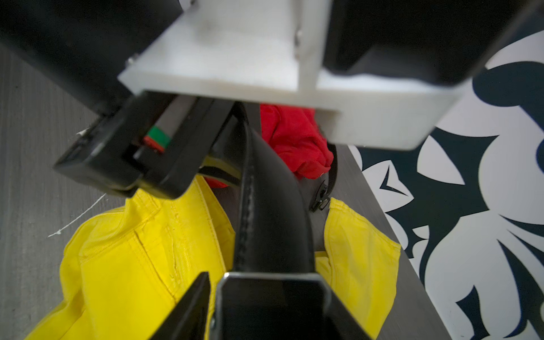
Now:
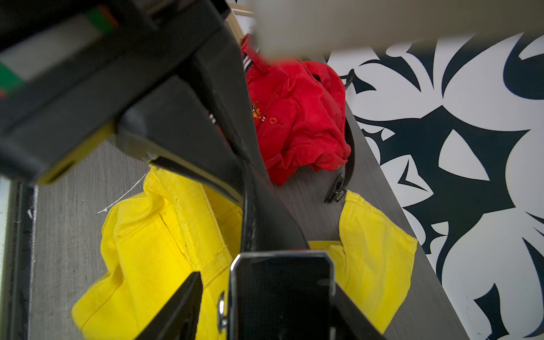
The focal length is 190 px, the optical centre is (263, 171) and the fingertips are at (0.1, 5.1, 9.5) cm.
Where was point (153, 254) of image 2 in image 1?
[124, 278]
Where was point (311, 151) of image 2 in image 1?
[293, 159]
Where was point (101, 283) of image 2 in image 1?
[53, 316]
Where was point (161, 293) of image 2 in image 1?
[129, 327]
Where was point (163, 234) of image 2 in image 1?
[138, 255]
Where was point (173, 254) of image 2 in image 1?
[149, 278]
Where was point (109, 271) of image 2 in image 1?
[66, 300]
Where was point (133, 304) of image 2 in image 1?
out of view
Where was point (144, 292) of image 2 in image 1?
[109, 325]
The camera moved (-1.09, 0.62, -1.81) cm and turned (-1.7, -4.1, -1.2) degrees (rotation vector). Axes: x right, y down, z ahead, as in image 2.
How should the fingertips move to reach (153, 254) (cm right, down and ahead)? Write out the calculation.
Match in image 1: (124, 278)
Lens distortion: small
Corrected for the turn = (124, 278) rotated by (1.7, 4.1, 1.2) degrees = (144, 263)
Shift in x = 144 - 153 = -9 px, too small to triangulate
Depth ≈ 24.1 cm
Right of the camera ≈ -13.9 cm
Down from the camera ≈ 9.8 cm
From the fingertips = (right, down, depth) - fingertips = (-13.9, 9.8, 24.1) - (0.1, 5.1, 9.5) = (-14.0, 4.7, 14.6) cm
Between the fingers? no
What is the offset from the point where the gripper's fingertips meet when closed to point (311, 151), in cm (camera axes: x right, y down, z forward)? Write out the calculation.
Match in image 1: (293, 159)
Lens distortion: small
Corrected for the turn = (293, 159) rotated by (1.7, 4.1, 1.2) degrees = (308, 154)
Shift in x = 308 - 311 = -3 px, too small to triangulate
Depth ≈ 33.7 cm
Right of the camera ≈ 8.5 cm
Down from the camera ≈ -3.3 cm
From the fingertips = (right, down, depth) - fingertips = (8.5, -3.3, 33.7) - (0.1, 5.1, 9.5) = (8.4, -8.4, 24.2) cm
Between the fingers? no
